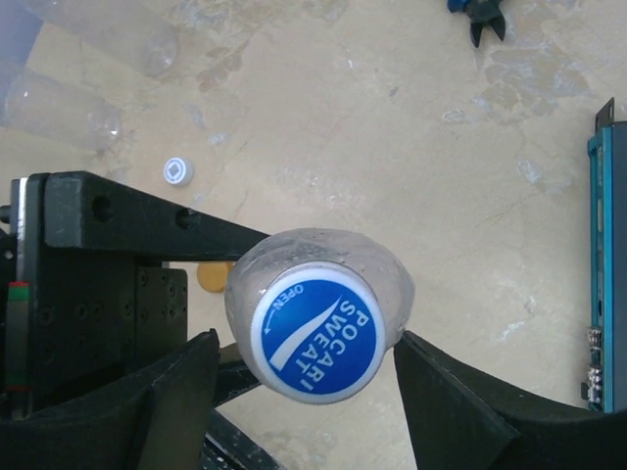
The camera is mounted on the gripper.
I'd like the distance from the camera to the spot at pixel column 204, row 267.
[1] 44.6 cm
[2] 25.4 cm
1
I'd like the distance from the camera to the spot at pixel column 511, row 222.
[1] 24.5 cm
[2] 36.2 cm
2
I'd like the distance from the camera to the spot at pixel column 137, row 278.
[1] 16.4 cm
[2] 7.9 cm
1
